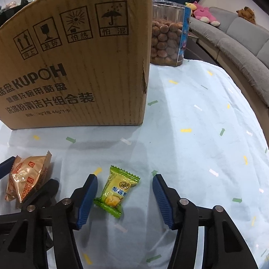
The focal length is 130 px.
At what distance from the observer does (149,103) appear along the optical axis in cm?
17.2

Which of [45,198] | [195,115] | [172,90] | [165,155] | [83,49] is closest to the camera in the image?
[83,49]

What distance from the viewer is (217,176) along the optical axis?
0.121 meters

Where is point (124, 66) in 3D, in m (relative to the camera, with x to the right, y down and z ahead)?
(-0.006, -0.047, 0.080)

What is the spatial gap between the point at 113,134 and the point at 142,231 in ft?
0.362

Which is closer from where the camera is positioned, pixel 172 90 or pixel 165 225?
pixel 165 225

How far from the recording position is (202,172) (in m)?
0.124

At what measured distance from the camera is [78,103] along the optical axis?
11.3cm

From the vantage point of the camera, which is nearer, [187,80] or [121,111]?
[121,111]

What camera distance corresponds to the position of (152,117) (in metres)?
0.160

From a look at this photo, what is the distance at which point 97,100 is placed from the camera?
0.111 meters

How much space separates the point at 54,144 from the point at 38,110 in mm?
48

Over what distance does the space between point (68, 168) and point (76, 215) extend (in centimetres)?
7.7

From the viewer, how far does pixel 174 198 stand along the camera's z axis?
79 millimetres

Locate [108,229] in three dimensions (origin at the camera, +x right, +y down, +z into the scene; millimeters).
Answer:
(-23, 90, 95)

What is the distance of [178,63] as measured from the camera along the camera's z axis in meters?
0.224

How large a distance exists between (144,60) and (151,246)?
15.8cm

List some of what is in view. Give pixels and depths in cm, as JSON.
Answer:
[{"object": "table", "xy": [195, 144], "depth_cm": 14.1}, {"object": "green candy", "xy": [116, 191], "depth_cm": 10.3}]
